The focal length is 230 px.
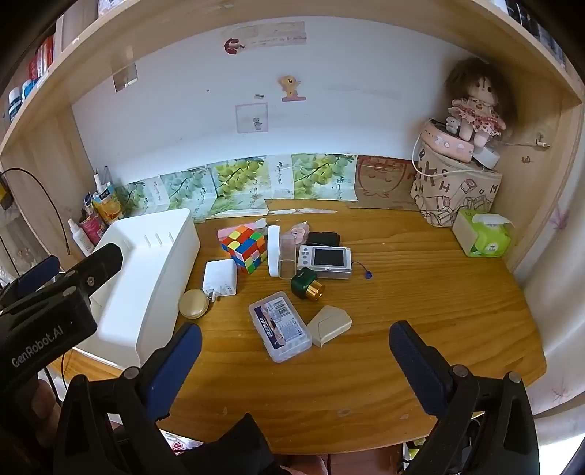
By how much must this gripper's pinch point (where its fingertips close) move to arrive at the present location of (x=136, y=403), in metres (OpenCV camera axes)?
(-0.053, 0.011, -0.081)

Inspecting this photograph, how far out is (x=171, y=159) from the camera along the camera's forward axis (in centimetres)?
48.3

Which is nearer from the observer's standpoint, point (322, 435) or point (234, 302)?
point (322, 435)

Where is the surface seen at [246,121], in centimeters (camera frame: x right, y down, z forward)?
(-11.1, -30.8, 42.9)

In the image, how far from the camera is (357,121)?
42.4 centimetres

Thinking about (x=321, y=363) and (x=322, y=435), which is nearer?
(x=322, y=435)

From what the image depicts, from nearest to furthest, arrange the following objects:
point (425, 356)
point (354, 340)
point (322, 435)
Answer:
1. point (425, 356)
2. point (322, 435)
3. point (354, 340)

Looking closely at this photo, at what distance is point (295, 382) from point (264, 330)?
0.083 m

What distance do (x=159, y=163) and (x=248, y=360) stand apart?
0.537m

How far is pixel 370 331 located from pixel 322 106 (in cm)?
44.9

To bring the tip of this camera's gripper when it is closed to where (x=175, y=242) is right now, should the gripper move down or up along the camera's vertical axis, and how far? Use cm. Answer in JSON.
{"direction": "up", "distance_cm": 6.4}

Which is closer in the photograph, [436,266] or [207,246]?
[436,266]

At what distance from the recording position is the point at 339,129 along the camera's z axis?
0.442 m

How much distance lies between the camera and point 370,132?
440 millimetres

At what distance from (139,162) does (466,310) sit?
0.846 metres

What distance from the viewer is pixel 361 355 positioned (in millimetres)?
289

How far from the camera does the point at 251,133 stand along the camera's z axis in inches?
17.81

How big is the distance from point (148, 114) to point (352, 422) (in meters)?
0.731

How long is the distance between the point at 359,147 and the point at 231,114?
1.001ft

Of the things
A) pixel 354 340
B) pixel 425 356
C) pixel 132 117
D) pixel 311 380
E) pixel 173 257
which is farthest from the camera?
pixel 132 117

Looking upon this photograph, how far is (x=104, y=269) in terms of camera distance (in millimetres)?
92

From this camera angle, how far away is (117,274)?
0.407 metres

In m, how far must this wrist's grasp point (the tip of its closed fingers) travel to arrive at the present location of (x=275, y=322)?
0.176

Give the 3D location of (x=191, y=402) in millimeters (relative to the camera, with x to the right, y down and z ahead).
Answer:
(-147, 203, 245)

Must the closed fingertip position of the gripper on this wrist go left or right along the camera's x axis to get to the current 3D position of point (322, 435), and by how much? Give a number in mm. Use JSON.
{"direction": "right", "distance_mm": 32}

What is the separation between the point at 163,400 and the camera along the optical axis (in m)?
0.062

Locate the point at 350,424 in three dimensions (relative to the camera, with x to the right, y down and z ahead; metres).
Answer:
(0.069, 0.212, 0.225)
